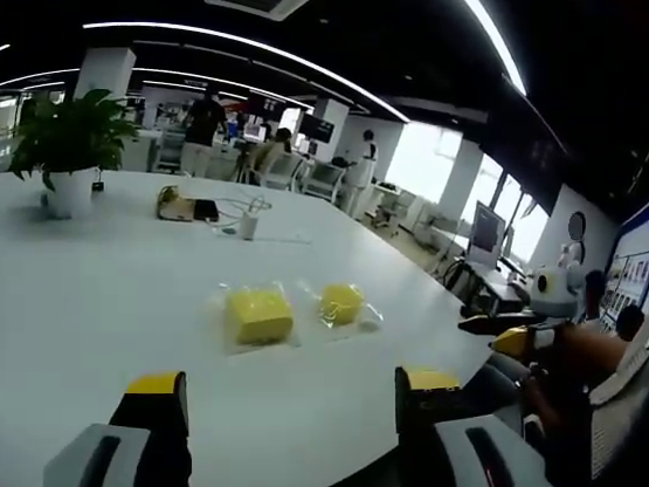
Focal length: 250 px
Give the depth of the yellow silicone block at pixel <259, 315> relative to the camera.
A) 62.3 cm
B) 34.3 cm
B)
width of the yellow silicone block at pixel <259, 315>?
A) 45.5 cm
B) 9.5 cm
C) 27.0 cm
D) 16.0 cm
B)
